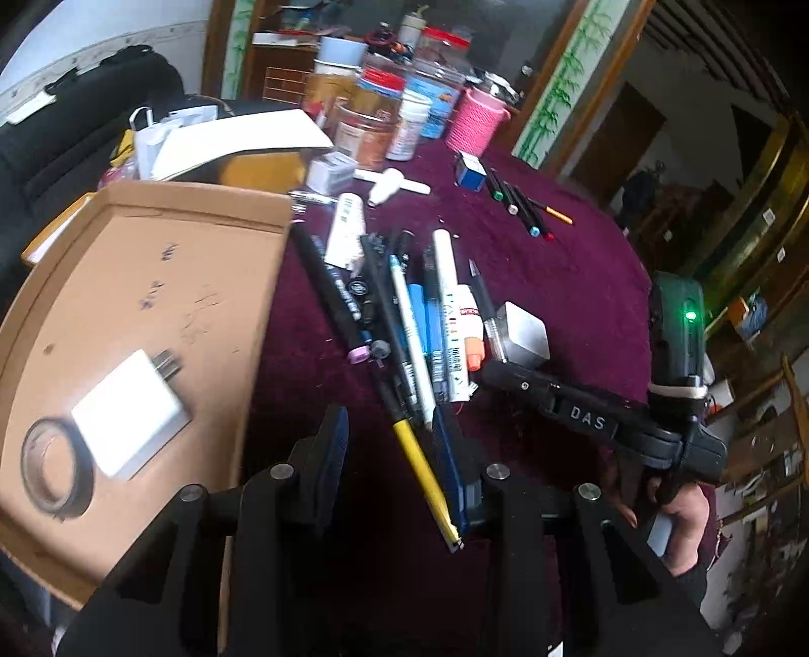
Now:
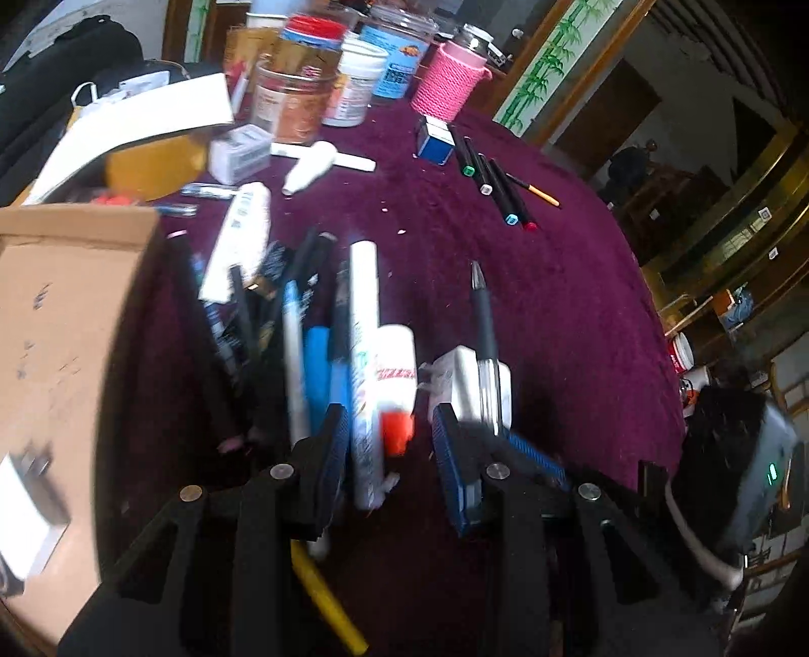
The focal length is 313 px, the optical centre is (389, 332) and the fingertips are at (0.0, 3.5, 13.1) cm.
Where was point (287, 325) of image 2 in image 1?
[396, 279]
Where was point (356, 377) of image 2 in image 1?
[447, 311]
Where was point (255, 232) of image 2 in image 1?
[357, 226]
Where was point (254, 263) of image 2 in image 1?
[362, 244]
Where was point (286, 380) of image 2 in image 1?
[400, 312]
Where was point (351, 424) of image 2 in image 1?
[446, 341]
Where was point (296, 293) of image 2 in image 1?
[397, 261]
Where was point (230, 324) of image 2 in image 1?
[353, 278]
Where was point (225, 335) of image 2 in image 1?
[349, 286]
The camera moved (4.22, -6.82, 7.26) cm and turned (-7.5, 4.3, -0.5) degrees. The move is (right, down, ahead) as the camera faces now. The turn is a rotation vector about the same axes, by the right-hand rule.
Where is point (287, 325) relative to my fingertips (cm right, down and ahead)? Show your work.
In image 1: (396, 279)
Lens distortion: small
Corrected for the turn = (396, 279) rotated by (7.5, -4.3, 0.5) degrees = (373, 236)
Parallax in y = 236 − 325 = -89 px
Pixels from centre = 236 − 332 = -96 px
Depth = (focal length × move down − pixels from centre × move ahead) ÷ parallax = (313 × (-6.82) − (-96) × 7.26) ÷ (-89) = (-2134.66 − (-696.96)) ÷ (-89) = -1437.7 ÷ (-89) = 16.2 cm
Right of the camera ≈ -5.4 cm
Down from the camera ≈ -0.3 cm
From the fingertips = (right, down, depth) − fingertips = (-5.4, -0.3, 16.2) − (0.0, 3.5, 13.1) = (-5.4, -3.8, 3.1) cm
Would closing now pinch that exact spot? no
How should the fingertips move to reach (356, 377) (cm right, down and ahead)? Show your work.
In image 1: (447, 311)
Lens distortion: small
Corrected for the turn = (447, 311) rotated by (7.5, -4.3, 0.5) degrees = (424, 270)
Parallax in y = 270 − 377 = -107 px
Pixels from centre = 270 − 332 = -62 px
Depth = (focal length × move down − pixels from centre × move ahead) ÷ parallax = (313 × (-6.82) − (-62) × 7.26) ÷ (-107) = (-2134.66 − (-450.12)) ÷ (-107) = -1684.54 ÷ (-107) = 15.7 cm
Right of the camera = (x − centre x) × depth ÷ focal length = (356 − 389) × 15.7 ÷ 313 = -1.7 cm
Down from the camera = (y − centre y) × depth ÷ focal length = (377 − 332) × 15.7 ÷ 313 = 2.3 cm
From the fingertips = (right, down, depth) − fingertips = (-1.7, 2.3, 15.7) − (0.0, 3.5, 13.1) = (-1.7, -1.2, 2.6) cm
Would closing now pinch that exact spot? no
